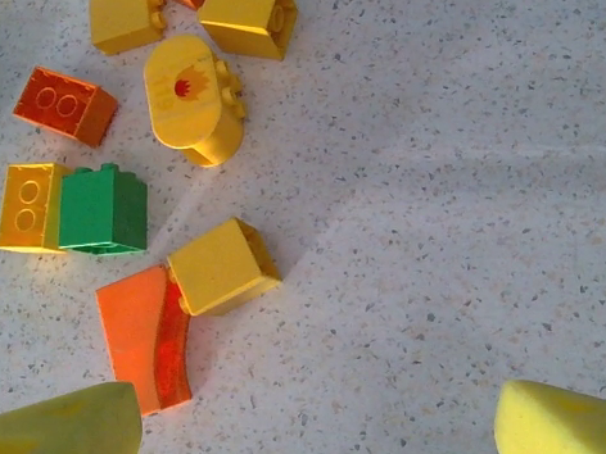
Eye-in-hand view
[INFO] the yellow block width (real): 4.4 cm.
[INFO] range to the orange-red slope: 23.1 cm.
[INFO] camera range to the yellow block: 22.9 cm.
